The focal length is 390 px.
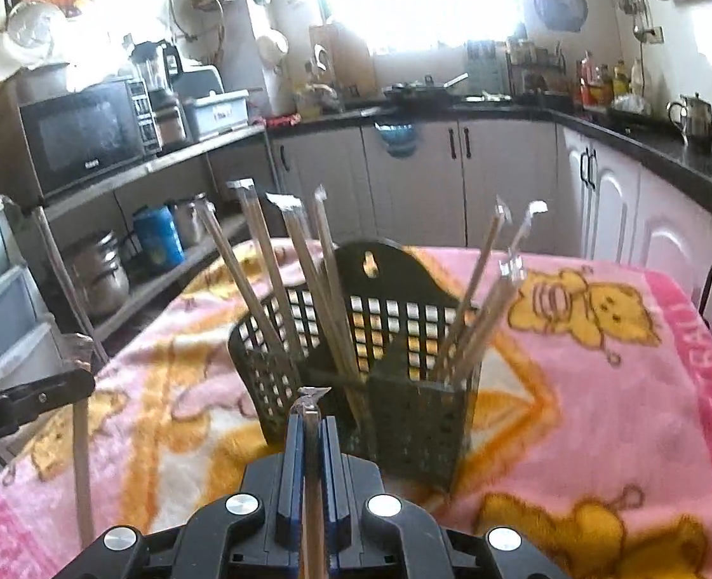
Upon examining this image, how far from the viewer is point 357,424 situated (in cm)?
26.4

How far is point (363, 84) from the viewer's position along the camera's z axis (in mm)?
1931

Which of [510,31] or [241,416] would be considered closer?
[241,416]

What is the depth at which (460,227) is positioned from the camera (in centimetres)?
168.5

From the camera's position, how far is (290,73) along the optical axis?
1.98 meters

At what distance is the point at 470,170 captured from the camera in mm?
1540

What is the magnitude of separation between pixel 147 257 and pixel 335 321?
107.3 cm

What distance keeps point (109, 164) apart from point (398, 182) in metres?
1.15

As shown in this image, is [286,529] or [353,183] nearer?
[286,529]

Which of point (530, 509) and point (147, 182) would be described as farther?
point (147, 182)

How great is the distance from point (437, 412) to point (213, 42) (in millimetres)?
2131

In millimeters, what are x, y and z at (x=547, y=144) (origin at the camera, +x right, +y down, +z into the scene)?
(788, -603, 1381)

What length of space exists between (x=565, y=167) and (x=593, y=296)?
1.10 meters

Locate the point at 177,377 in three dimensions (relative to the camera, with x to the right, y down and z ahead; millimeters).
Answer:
(-213, 103, 423)

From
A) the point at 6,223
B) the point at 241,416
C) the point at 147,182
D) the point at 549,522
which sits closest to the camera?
the point at 549,522

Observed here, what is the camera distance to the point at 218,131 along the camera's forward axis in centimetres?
143.4

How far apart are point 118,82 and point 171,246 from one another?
56.7cm

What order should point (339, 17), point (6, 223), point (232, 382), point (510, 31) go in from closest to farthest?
1. point (232, 382)
2. point (6, 223)
3. point (510, 31)
4. point (339, 17)

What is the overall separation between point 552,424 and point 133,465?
0.40 meters

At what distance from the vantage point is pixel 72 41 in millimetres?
965

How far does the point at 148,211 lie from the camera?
1162mm

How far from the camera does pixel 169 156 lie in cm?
109.7

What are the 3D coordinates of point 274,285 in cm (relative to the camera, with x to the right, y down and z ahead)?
(-6.7, -0.4, 31.5)
